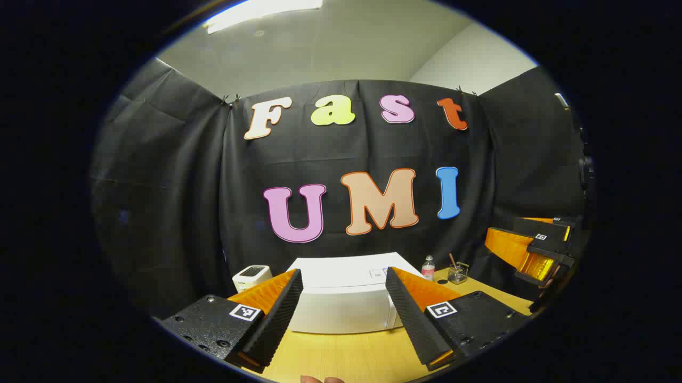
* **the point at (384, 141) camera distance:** 77 cm.
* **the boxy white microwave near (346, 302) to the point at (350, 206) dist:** 47 cm.
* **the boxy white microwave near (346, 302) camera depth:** 33 cm.
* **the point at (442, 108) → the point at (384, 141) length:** 50 cm.
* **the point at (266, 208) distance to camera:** 75 cm.
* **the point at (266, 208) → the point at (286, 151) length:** 33 cm.
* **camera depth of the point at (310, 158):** 77 cm.
